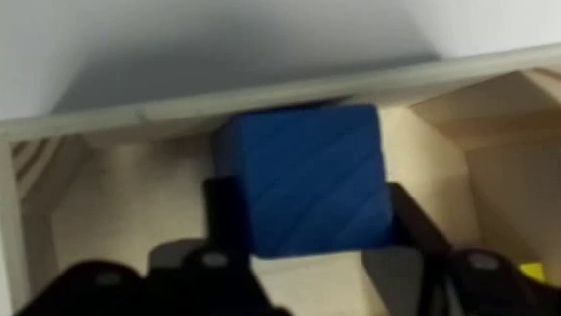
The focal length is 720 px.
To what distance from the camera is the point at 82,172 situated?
0.664 ft

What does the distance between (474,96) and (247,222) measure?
75 millimetres

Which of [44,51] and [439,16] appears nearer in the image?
[44,51]

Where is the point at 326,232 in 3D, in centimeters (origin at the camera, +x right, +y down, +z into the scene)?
(0.9, 1.5, 15.4)

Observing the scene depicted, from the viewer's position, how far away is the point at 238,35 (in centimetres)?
21.4

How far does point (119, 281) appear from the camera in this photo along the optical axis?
0.115m

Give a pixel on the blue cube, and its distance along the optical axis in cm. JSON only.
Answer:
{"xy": [316, 178], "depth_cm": 15.5}

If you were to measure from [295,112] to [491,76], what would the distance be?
47mm

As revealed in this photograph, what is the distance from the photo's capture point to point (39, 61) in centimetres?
20.0

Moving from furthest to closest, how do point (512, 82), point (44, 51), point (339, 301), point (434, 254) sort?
point (339, 301) > point (44, 51) > point (512, 82) > point (434, 254)

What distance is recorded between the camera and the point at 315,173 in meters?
0.155

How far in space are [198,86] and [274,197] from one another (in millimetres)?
69

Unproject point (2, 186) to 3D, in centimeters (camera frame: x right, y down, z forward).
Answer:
(-5.8, 0.6, 14.4)

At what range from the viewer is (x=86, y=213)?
202 mm

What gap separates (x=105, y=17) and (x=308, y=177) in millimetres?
88

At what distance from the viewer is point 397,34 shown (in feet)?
0.739

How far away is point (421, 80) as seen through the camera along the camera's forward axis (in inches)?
6.49

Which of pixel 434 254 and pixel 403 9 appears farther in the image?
pixel 403 9
